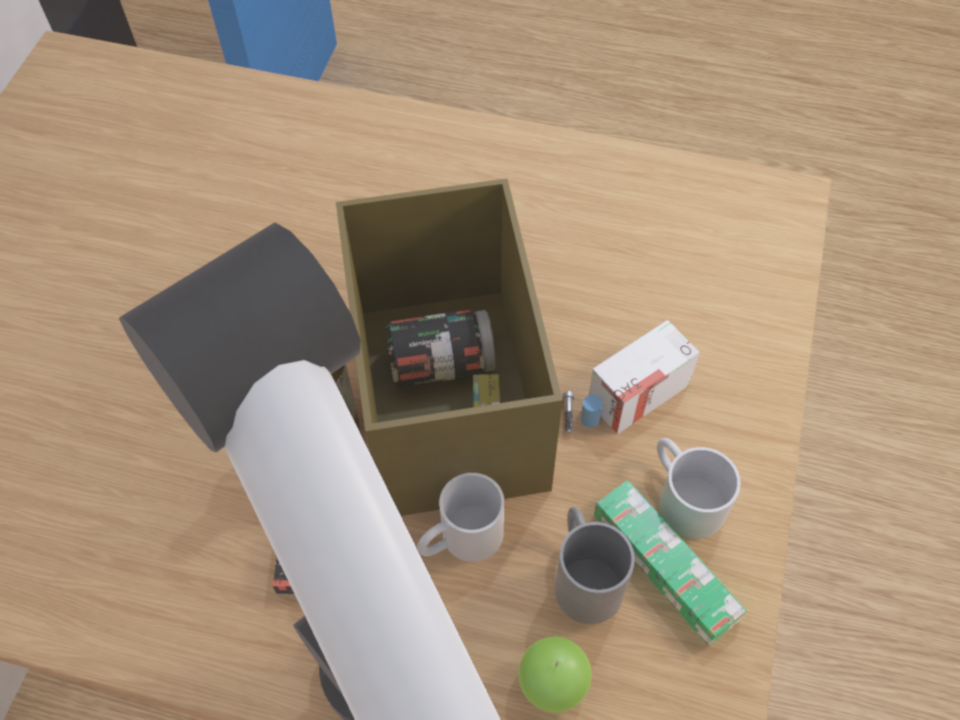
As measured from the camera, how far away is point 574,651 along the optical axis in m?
1.06

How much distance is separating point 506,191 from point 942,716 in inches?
57.80

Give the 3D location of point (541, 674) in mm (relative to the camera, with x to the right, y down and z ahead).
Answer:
(62, 319, 1044)

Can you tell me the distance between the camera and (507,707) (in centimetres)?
109.2

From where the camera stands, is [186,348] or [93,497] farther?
[93,497]

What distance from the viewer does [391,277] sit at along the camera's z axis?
1301mm

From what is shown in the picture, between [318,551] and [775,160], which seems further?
[775,160]

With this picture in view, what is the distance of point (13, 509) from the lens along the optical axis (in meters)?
1.22

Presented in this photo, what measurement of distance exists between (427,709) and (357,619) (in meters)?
0.06

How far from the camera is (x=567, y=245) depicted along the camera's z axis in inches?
55.77

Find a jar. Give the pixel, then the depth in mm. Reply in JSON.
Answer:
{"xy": [440, 347], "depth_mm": 1237}

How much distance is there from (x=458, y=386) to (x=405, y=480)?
20.2 centimetres

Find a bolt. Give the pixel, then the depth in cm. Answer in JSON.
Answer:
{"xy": [568, 411], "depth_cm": 126.6}

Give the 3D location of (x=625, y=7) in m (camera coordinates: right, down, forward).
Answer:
(0.433, -1.048, 3.059)

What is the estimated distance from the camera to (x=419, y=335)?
4.066ft

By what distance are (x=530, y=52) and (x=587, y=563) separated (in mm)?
2110

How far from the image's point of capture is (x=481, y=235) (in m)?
1.26

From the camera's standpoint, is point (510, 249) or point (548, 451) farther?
point (510, 249)

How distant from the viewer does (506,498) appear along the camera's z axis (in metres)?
1.22
